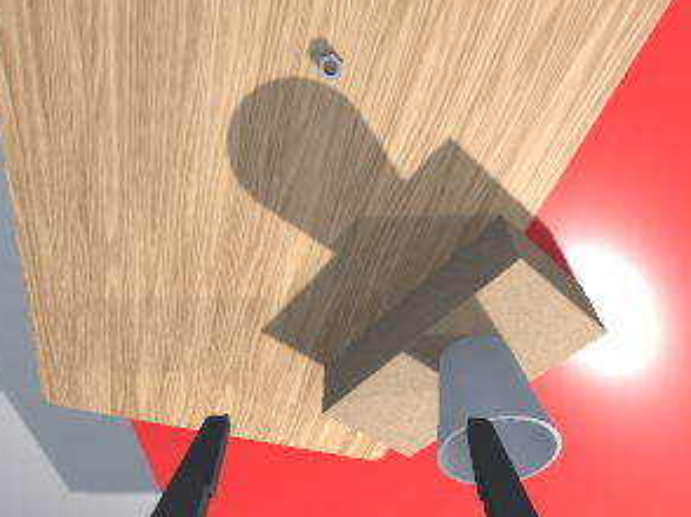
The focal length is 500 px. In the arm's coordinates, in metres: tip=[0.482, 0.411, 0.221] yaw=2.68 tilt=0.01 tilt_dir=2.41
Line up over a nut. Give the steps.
Nut: at (330, 57)
Going straight down, the gripper lands at: (350, 105)
Error right in the image ≈ -0.012 m
Error up in the image ≈ 0.029 m
Image right, in the arm's axes = (cos(yaw), sin(yaw)) = (cos(2.68), sin(2.68)) = (-0.895, 0.445)
Image up, in the arm's axes = (-sin(yaw), cos(yaw)) = (-0.445, -0.895)
Move = error right * image right + error up * image up = -0.012 * (-0.895, 0.445) + 0.029 * (-0.445, -0.895) = (-0.002, -0.031) m
Goal = tip + move = (0.482, 0.411) + (-0.002, -0.031) = (0.480, 0.380) m
Distance to move = sqrt((-0.002)^2 + (-0.031)^2) = 0.031 m
Lined up before the move (within 0.02 m)? 0.031 >= 0.02, so no
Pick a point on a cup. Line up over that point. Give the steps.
Cup: at (490, 393)
Going straight down, the gripper lands at: (350, 105)
Error right in the image ≈ 0.088 m
Error up in the image ≈ -0.134 m
Image right, in the arm's axes = (cos(yaw), sin(yaw)) = (cos(2.68), sin(2.68)) = (-0.895, 0.445)
Image up, in the arm's axes = (-sin(yaw), cos(yaw)) = (-0.445, -0.895)
Move = error right * image right + error up * image up = 0.088 * (-0.895, 0.445) + (-0.134) * (-0.445, -0.895) = (-0.019, 0.159) m
Goal = tip + move = (0.482, 0.411) + (-0.019, 0.159) = (0.463, 0.570) m
Distance to move = sqrt((-0.019)^2 + 0.159^2) = 0.160 m
Lined up before the move (within 0.02 m)? 0.160 >= 0.02, so no
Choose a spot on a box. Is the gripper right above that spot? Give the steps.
Box: at (445, 313)
Going straight down, the gripper lands at: (350, 105)
Error right in the image ≈ 0.067 m
Error up in the image ≈ -0.124 m
Image right, in the arm's axes = (cos(yaw), sin(yaw)) = (cos(2.68), sin(2.68)) = (-0.895, 0.445)
Image up, in the arm's axes = (-sin(yaw), cos(yaw)) = (-0.445, -0.895)
Move = error right * image right + error up * image up = 0.067 * (-0.895, 0.445) + (-0.124) * (-0.445, -0.895) = (-0.005, 0.141) m
Goal = tip + move = (0.482, 0.411) + (-0.005, 0.141) = (0.477, 0.552) m
Distance to move = sqrt((-0.005)^2 + 0.141^2) = 0.141 m
Lined up (within 0.02 m)? 0.141 >= 0.02, so no
